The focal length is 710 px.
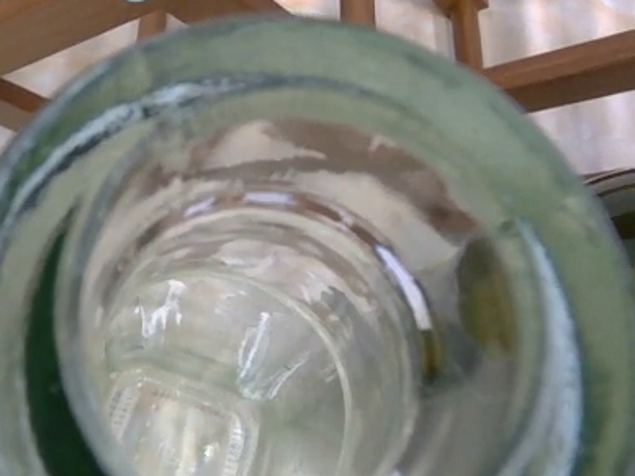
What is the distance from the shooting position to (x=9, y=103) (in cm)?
23.6

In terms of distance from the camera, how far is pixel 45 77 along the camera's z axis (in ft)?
1.017

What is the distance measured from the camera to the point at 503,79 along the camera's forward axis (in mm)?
214

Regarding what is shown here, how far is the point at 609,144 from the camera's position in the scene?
14.69 inches

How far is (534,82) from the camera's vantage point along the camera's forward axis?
0.211 metres

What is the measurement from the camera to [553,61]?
0.685ft
